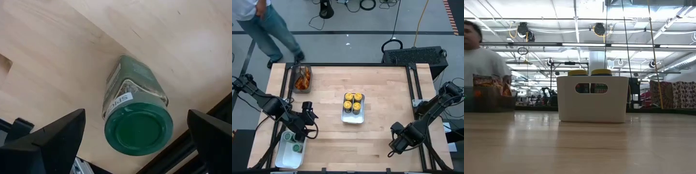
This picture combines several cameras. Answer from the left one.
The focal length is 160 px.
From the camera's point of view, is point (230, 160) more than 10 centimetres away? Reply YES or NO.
NO

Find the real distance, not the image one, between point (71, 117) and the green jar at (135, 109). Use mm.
37 millimetres

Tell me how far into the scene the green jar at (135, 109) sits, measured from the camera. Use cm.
9.3 centimetres

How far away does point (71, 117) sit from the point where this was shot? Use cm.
9.0 centimetres

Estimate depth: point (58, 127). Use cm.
7.6 centimetres

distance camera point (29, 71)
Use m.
0.197 metres

